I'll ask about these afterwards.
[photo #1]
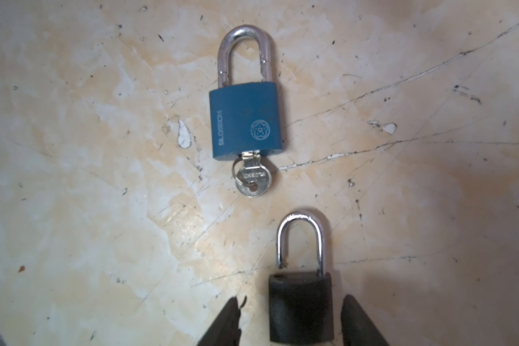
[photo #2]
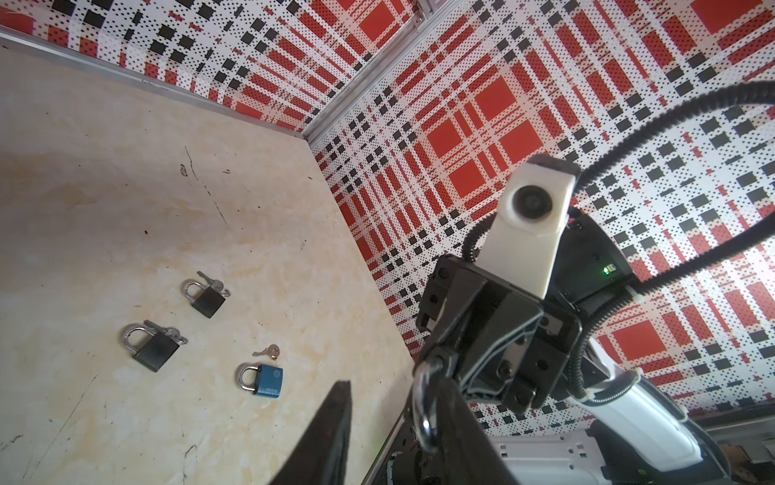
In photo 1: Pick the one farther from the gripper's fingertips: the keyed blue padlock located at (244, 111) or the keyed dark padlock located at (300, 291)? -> The keyed blue padlock.
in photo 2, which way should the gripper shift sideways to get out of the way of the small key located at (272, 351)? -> Right.
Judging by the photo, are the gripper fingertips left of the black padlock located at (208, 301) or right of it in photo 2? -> Right.
